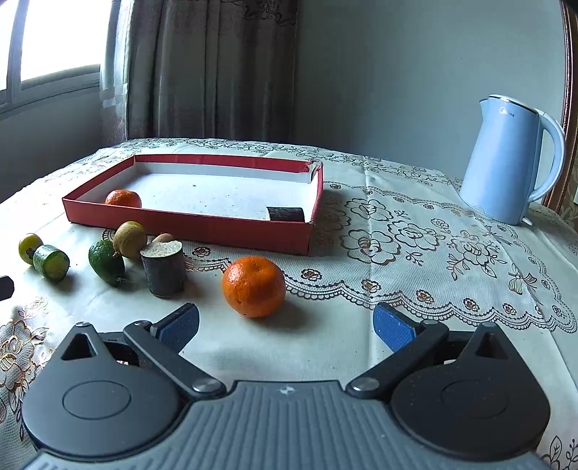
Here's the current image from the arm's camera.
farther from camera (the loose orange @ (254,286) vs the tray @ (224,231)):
The tray
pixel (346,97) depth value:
108cm
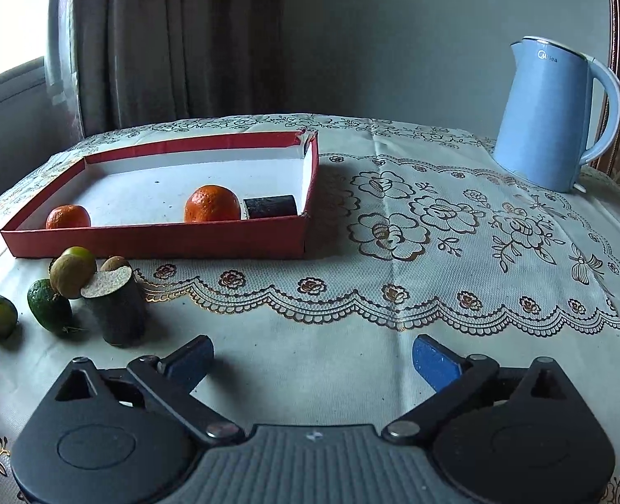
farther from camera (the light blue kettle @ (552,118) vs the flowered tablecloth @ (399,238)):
The light blue kettle
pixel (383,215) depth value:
26cm
